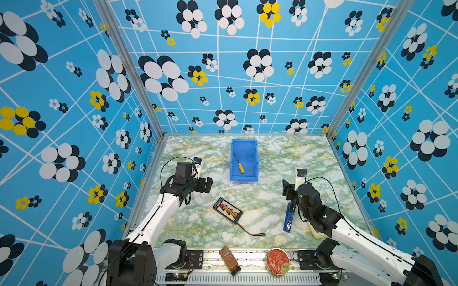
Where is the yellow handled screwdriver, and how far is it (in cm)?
(241, 167), 103.9 cm
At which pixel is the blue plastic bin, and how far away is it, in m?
(245, 167), 1.069 m
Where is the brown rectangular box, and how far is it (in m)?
(227, 257), 0.718 m
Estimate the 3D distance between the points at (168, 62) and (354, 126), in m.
1.07
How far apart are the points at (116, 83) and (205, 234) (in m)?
0.81
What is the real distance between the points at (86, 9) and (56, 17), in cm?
15.1
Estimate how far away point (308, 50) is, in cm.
84.7
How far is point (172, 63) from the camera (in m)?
0.89
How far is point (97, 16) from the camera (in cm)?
70.1
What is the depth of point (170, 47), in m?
0.84
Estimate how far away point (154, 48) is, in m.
0.84
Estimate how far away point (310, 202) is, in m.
0.60
